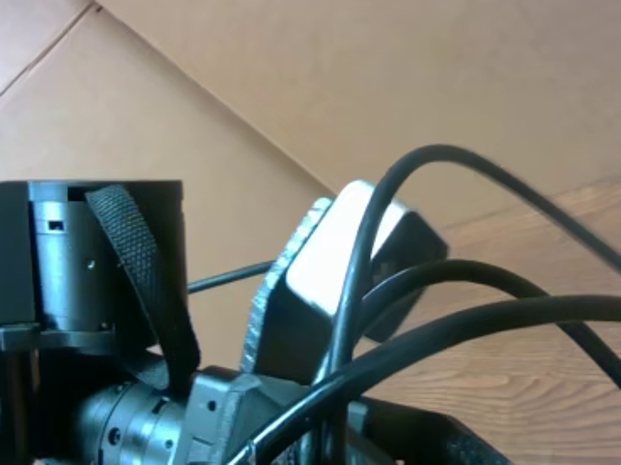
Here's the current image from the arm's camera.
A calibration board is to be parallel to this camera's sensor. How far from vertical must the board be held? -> 14°
